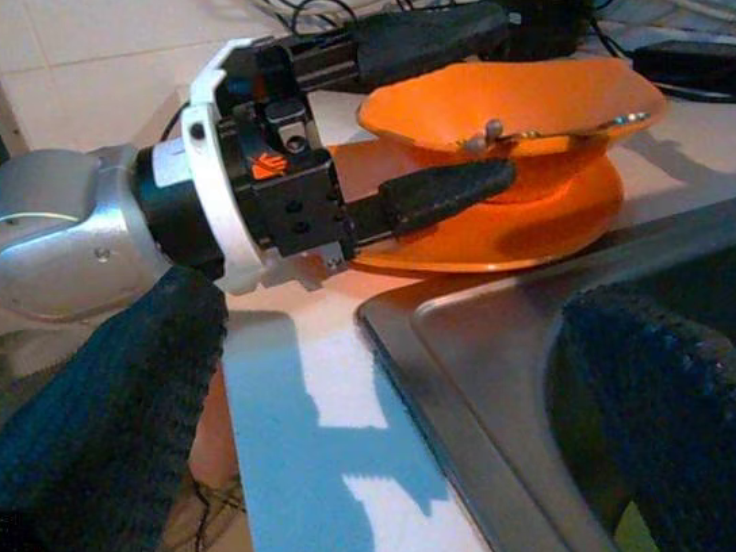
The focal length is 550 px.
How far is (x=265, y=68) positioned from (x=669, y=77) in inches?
19.72

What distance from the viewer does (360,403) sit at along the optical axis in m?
0.231

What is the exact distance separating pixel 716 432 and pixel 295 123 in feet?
0.493

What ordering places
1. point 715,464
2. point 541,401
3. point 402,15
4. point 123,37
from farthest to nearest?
1. point 123,37
2. point 541,401
3. point 402,15
4. point 715,464

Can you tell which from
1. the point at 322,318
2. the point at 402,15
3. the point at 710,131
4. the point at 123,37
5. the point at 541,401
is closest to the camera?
the point at 402,15

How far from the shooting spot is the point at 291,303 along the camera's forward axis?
298 mm

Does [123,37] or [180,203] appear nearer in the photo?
[180,203]

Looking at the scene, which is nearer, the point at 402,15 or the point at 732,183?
the point at 402,15

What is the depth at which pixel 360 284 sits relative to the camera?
0.303 metres

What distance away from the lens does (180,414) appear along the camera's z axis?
0.268 feet

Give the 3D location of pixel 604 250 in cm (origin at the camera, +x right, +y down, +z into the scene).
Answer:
(13.4, -1.4, 30.4)

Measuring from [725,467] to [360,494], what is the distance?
14.9cm

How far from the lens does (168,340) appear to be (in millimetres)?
79

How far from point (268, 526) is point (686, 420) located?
158 millimetres

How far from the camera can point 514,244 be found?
0.307m

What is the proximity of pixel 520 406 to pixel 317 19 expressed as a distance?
0.718 meters

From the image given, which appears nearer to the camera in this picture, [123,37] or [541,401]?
[541,401]

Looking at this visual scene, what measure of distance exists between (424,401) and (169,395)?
0.530ft

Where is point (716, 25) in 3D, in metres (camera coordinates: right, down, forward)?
(0.358, -0.258, 0.542)

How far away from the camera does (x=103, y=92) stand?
0.756 metres

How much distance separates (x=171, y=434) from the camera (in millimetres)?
78

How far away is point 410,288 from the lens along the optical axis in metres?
0.288

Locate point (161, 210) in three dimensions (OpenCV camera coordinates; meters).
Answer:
(-0.071, -0.023, 0.187)
